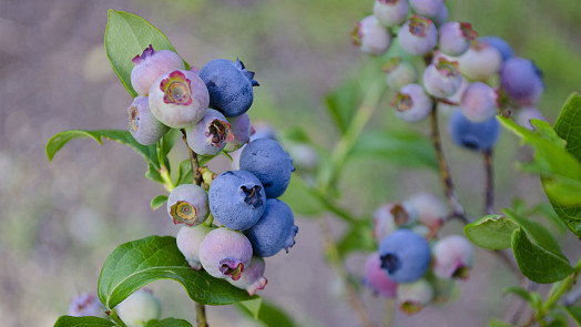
I'm about to grab the berry stem at (445,167). How wide is it? Roughly is fine. Write numbers in words.
three millimetres
Order the unripe pink blueberry at (179,99) and the berry stem at (445,167) by distance to the camera: which is closest?
the unripe pink blueberry
Could you estimate how far the blueberry at (236,200) is from the camera? Roughly is fine. Write numbers in words.
one hundred ninety-five millimetres
Tell me the width of the blueberry at (236,200) in the real world. Roughly is fine. Write numbers in words.
fourteen millimetres
Any idea how wide the unripe pink blueberry at (179,99) is? Roughly is fine. Write numbers in words.
fourteen millimetres
Checking: how far is the green leaf at (158,267) from my camera right now? Roughly is fine. Write numbers in words.
two hundred twelve millimetres
In the real world, how long is the blueberry cluster at (230,194)? Roughly is fine. Write numbers in words.
sixty-three millimetres
